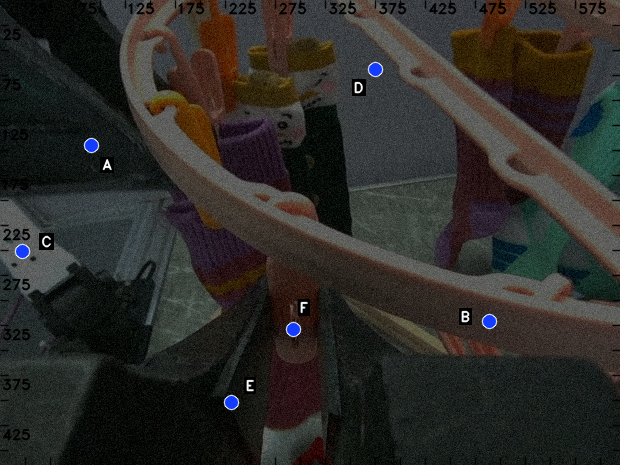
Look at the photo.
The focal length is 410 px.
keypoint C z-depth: 0.444 m
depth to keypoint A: 0.147 m
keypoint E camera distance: 0.069 m
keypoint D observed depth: 0.607 m
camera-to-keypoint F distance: 0.133 m
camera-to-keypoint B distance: 0.085 m
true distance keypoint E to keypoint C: 0.482 m
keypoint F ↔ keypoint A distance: 0.098 m
